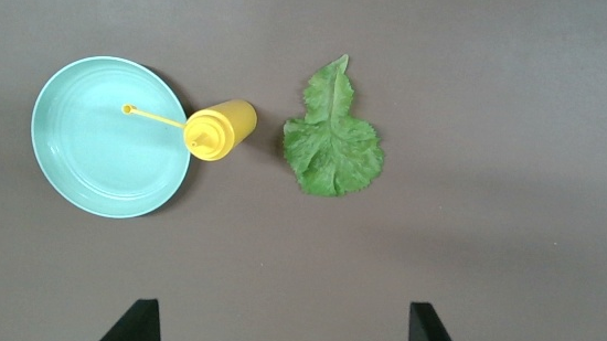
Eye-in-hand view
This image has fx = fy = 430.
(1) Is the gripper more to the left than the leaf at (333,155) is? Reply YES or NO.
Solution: YES
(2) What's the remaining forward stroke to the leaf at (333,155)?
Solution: 36.5 cm
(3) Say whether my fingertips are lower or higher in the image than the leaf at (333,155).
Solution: lower
